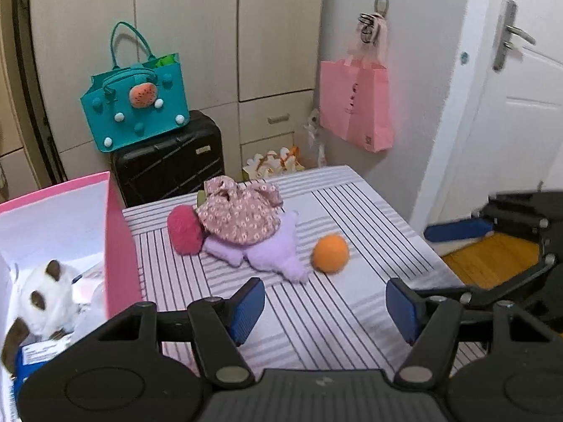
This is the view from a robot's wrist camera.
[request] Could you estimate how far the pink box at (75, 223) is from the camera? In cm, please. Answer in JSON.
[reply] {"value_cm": 27.7}
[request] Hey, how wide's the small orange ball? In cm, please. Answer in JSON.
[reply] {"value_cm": 3.9}
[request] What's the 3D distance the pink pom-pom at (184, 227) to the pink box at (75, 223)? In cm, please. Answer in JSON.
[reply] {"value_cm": 14.0}
